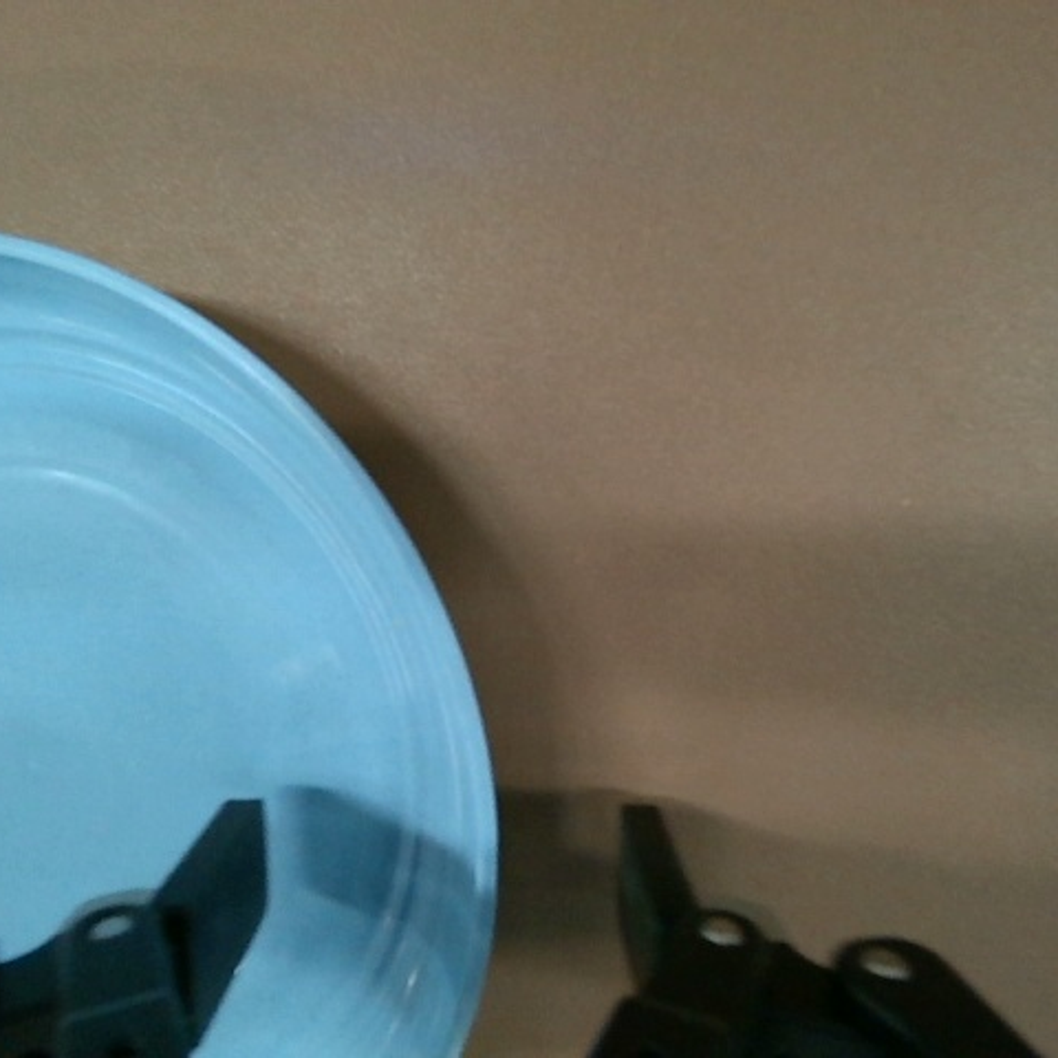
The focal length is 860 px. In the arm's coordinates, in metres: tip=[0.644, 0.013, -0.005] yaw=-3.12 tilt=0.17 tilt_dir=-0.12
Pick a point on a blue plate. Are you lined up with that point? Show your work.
Blue plate: pixel (58, 660)
Where the gripper would land: (447, 842)
Offset right in the image ≈ -0.073 m
Offset up in the image ≈ 0.037 m
Image right, in the arm's axes = (cos(yaw), sin(yaw)) = (cos(-3.12), sin(-3.12)) = (-1.000, -0.022)
Image up, in the arm's axes = (-sin(yaw), cos(yaw)) = (0.022, -1.000)
Move = offset right × image right + offset up × image up = -0.073 × (-1.000, -0.022) + 0.037 × (0.022, -1.000) = (0.074, -0.035) m
New position = tip + move = (0.644, 0.013) + (0.074, -0.035) = (0.718, -0.022) m
Length of the move = √(0.074² + (-0.035)²) = 0.082 m
Lined up (within 0.02 m)? 0.082 ≥ 0.02, so no
